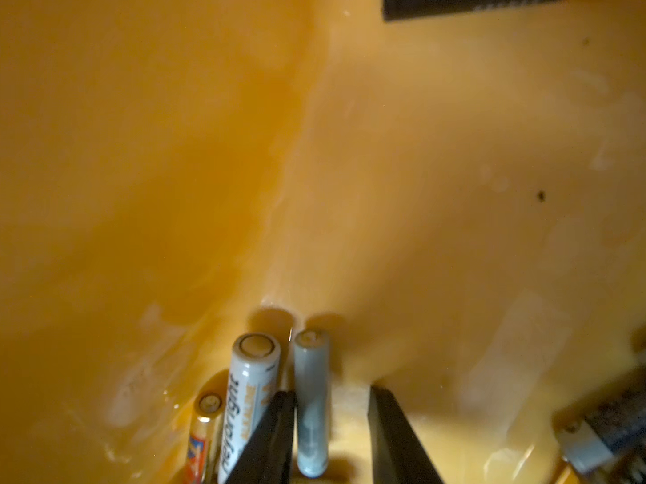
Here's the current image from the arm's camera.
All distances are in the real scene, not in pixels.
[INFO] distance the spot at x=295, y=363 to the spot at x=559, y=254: 8 cm.
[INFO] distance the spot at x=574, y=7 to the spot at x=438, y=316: 7 cm.
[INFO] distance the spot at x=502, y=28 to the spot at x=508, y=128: 2 cm.
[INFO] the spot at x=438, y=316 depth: 8 cm.
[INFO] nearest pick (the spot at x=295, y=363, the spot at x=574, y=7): The spot at x=574, y=7.
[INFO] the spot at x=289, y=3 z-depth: 7 cm.
